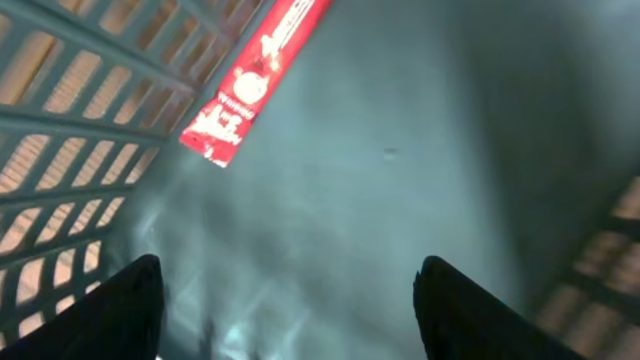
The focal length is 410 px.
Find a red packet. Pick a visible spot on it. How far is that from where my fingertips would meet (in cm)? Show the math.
Where the fingertips would meet: pixel (281, 278), depth ~ 9.5 cm
Red packet: pixel (213, 136), depth ~ 25.1 cm
Ahead = object depth - fingertip depth = 25.1 - 9.5 = 15.6 cm
Right of the fingertips ~ -4.3 cm
Down from the fingertips ~ -3.1 cm
Total distance = sqrt(ahead**2 + right**2 + down**2) = sqrt(15.6**2 + (-4.3)**2 + (-3.1)**2) = 16.5 cm
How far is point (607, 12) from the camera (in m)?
0.241
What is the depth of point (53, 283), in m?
0.212
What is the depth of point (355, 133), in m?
0.253
